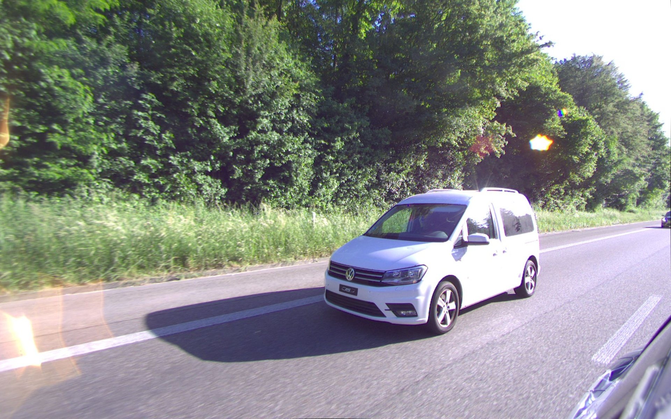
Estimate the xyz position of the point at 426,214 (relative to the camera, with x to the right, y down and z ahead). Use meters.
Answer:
(1.77, 0.16, 6.42)

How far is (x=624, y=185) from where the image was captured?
156 feet

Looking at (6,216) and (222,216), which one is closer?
(6,216)

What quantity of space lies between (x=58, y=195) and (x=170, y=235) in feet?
14.8

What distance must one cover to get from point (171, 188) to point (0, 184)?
157 inches

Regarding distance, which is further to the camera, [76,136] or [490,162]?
[490,162]

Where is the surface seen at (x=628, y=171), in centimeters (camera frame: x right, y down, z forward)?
(3803, -424, 4443)

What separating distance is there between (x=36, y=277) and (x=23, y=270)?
0.23 m

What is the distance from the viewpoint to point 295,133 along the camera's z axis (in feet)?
45.3

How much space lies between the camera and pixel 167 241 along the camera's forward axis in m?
7.35

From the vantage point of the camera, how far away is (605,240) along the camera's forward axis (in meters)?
15.5

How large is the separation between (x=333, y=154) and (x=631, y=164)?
1886 inches

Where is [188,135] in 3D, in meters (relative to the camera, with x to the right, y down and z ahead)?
(-4.66, -2.22, 11.38)

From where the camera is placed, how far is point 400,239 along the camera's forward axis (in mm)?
4873

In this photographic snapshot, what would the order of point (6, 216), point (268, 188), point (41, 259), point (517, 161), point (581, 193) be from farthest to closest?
point (581, 193)
point (517, 161)
point (268, 188)
point (6, 216)
point (41, 259)

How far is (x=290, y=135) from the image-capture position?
13880mm

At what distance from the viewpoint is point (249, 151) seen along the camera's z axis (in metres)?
12.6

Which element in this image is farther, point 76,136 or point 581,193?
point 581,193

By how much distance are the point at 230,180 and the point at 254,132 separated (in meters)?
2.17

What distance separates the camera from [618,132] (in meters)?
41.9

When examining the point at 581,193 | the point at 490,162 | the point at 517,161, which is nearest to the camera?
the point at 490,162

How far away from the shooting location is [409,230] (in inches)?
204

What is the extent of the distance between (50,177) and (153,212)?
8.32 ft
